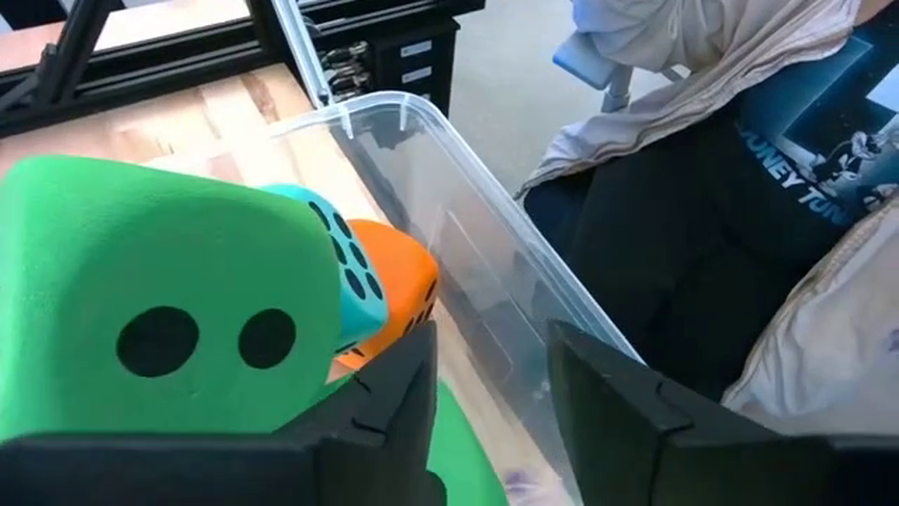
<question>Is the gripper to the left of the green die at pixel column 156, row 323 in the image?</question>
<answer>no</answer>
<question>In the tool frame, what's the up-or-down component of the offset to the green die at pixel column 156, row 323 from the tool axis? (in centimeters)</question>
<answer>up: 0.6 cm</answer>
